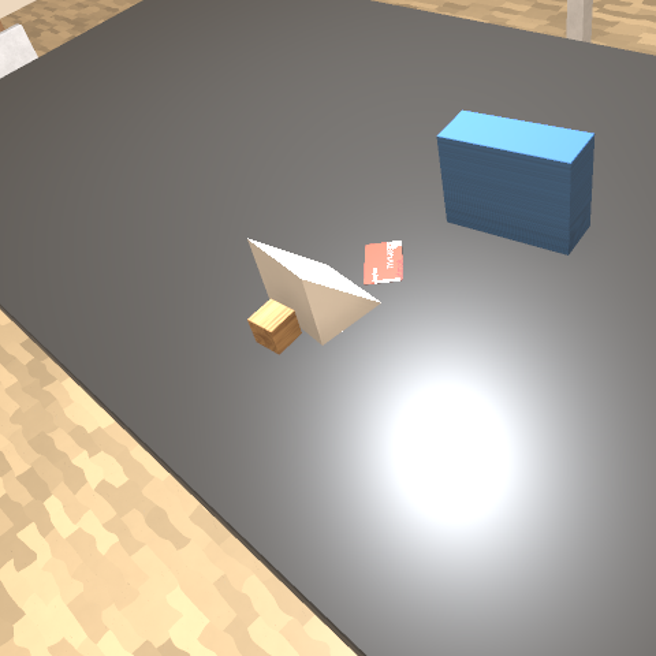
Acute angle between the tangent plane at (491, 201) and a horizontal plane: 90°
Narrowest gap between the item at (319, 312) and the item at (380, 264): 8 mm
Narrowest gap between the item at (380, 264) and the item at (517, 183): 73 mm
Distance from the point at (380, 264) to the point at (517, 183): 216 mm
